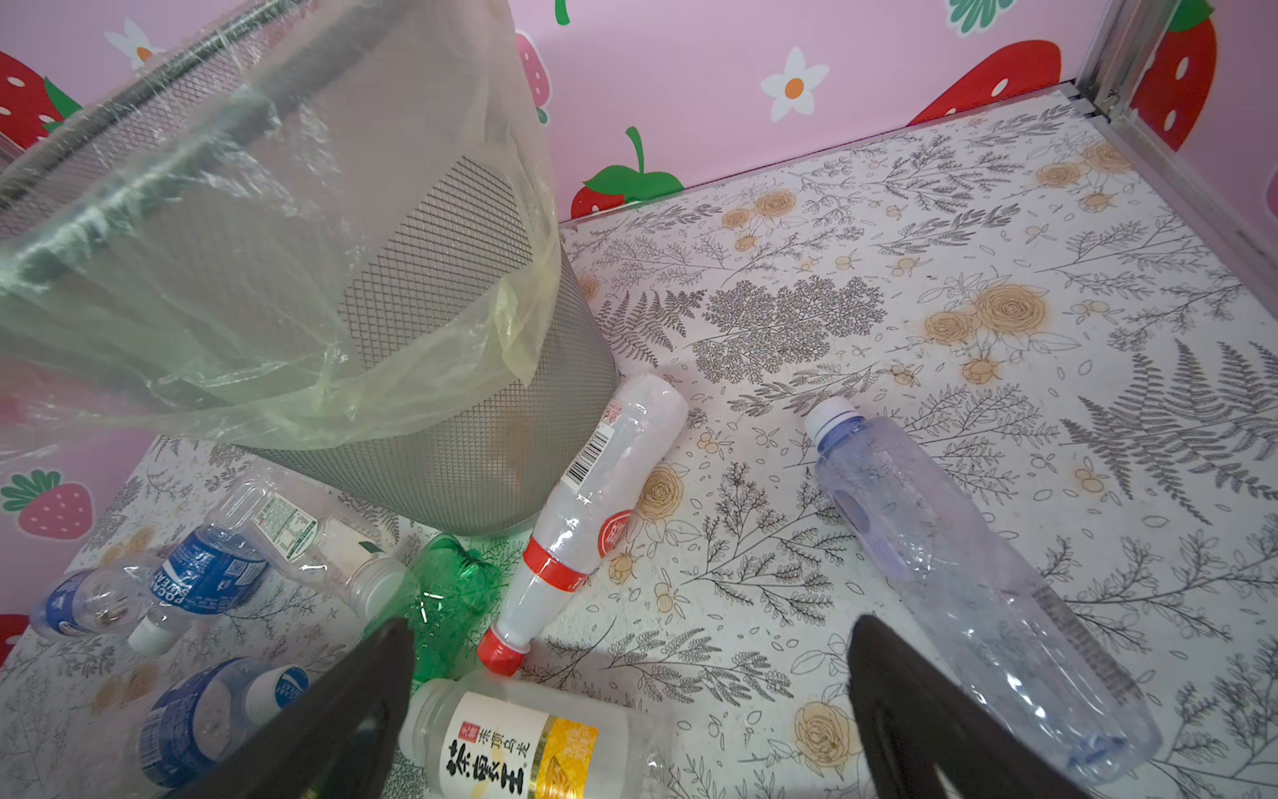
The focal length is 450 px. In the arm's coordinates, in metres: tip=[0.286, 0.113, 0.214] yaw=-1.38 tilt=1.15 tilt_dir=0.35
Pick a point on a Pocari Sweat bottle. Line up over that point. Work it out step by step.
Pocari Sweat bottle: at (1009, 636)
Where the gripper would land: (746, 714)
Offset right in the image ≈ 0.130 m
Offset up in the image ≈ 0.024 m
Image right, in the arm's axes = (cos(yaw), sin(yaw)) = (cos(-1.38), sin(-1.38)) = (0.190, -0.982)
Image up, in the arm's axes = (-sin(yaw), cos(yaw)) = (0.982, 0.190)
Move = offset right · image right + offset up · image up = 0.130 · (0.190, -0.982) + 0.024 · (0.982, 0.190) = (0.048, -0.123) m
Goal = tip + move = (0.286, 0.113) + (0.048, -0.123) = (0.334, -0.010) m
Length of the move = √(0.048² + (-0.123)²) = 0.132 m
Lined up before the move (within 0.02 m)? 0.132 ≥ 0.02, so no
